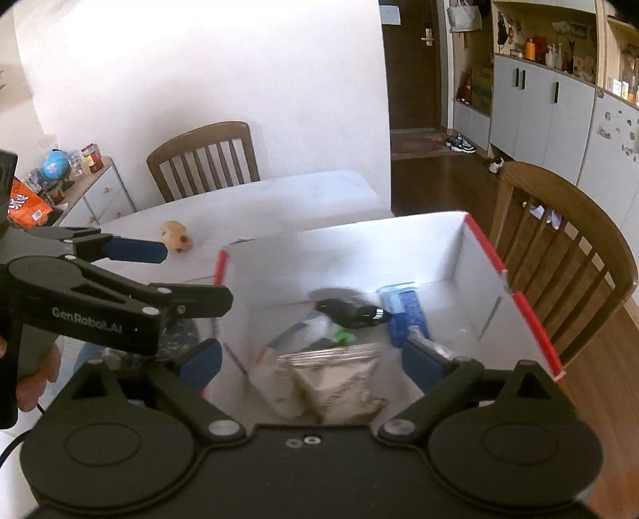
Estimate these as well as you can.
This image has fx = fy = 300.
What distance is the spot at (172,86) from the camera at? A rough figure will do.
Around 90 cm.

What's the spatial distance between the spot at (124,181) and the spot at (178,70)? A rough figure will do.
Around 56 cm.

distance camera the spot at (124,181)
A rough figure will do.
Around 112 cm.

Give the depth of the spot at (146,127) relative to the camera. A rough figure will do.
Around 99 cm.

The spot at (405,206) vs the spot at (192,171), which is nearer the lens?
The spot at (192,171).

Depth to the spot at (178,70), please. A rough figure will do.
Around 86 cm.

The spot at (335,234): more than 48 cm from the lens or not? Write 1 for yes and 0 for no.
0

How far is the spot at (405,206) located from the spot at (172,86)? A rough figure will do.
Around 145 cm.

